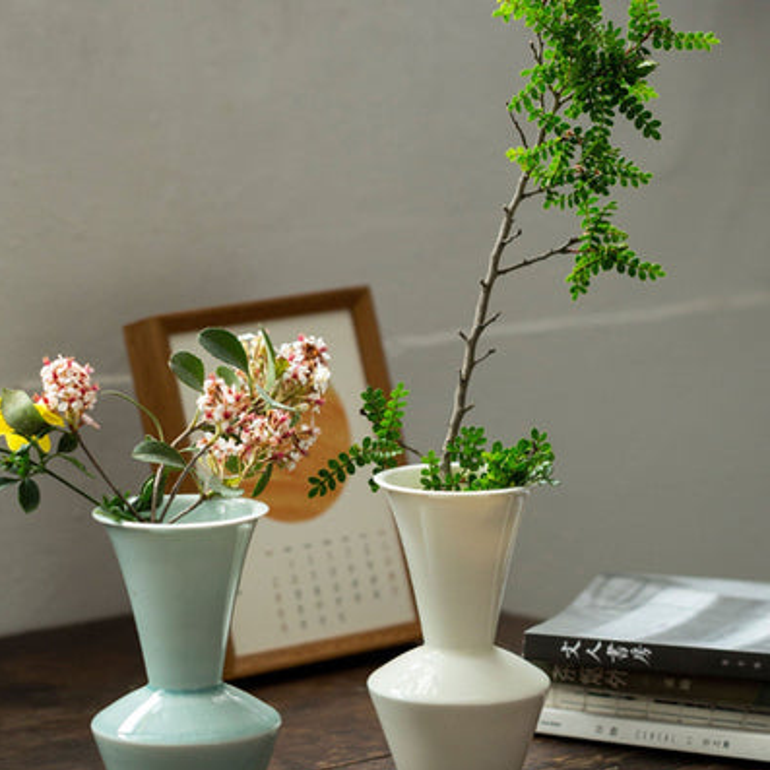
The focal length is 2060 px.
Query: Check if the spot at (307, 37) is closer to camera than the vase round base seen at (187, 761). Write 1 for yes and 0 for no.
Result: 0
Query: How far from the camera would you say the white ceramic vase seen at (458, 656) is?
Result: 123.7 centimeters.
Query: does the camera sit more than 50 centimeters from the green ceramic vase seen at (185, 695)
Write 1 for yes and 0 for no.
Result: 1
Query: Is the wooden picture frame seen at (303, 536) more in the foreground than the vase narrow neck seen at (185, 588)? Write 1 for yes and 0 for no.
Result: 0
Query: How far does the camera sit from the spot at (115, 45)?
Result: 166.6 centimeters.
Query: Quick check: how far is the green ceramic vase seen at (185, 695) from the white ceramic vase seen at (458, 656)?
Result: 17.3 centimeters.
